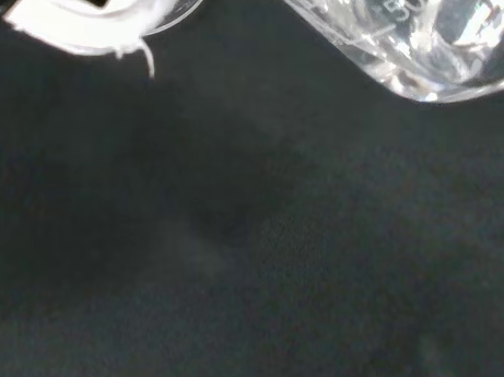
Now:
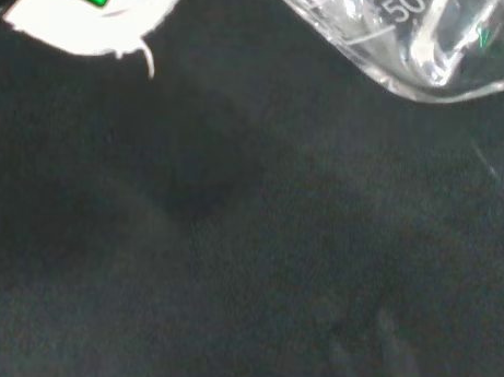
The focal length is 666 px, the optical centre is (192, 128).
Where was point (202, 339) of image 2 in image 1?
[229, 371]
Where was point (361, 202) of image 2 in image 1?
[396, 220]
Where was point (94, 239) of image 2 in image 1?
[114, 266]
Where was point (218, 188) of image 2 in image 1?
[241, 210]
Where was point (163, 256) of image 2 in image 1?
[186, 282]
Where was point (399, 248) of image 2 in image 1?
[441, 269]
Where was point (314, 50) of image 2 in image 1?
[338, 64]
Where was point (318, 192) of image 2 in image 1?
[349, 211]
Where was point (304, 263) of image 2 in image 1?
[337, 288]
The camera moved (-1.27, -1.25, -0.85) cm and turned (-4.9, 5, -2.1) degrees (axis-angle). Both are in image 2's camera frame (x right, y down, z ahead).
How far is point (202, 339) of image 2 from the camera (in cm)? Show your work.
Same point in image 1: (229, 371)
Lens distortion: small
With the camera's turn undone = (229, 371) rotated by (4.9, -5, 2.1) degrees = (163, 308)
Shift in x = 163 - 202 = -39 px
Pixels from centre = 163 - 192 = -29 px
Depth = (focal length * move right - pixels from centre * move ahead) / shift = (666 * (-1.27) - (-29) * (-0.85)) / (-39) = (-845.82 - 24.65) / (-39) = -870.47 / (-39) = 22.3 cm
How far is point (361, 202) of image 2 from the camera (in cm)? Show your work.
Same point in image 1: (396, 220)
Lens distortion: small
With the camera's turn undone = (396, 220) rotated by (4.9, -5, 2.1) degrees = (330, 167)
Shift in y = 167 - 202 = -35 px
Pixels from centre = 167 - 128 = 39 px
Depth = (focal length * move down - pixels from centre * move ahead) / shift = (666 * (-1.25) - 39 * (-0.85)) / (-35) = (-832.5 - (-33.15)) / (-35) = -799.35 / (-35) = 22.8 cm
